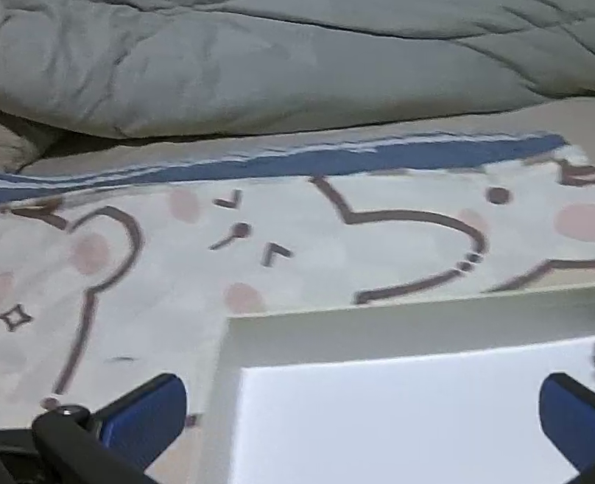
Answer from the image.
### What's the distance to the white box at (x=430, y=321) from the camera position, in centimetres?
The camera is 35 cm from the white box at (x=430, y=321).

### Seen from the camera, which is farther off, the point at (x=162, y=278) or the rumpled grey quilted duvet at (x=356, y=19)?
The more distant is the rumpled grey quilted duvet at (x=356, y=19).

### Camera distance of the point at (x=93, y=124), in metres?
Estimated at 0.69 m.

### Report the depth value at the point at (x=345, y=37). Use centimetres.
67 cm, roughly.

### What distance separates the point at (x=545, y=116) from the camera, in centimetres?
Roughly 64 cm from the viewpoint.

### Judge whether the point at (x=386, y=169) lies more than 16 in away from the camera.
Yes.

